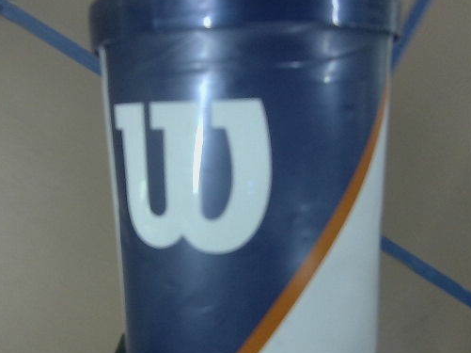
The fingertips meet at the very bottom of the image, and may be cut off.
What's the distance from the claw tips to the can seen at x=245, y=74?
11.2 cm
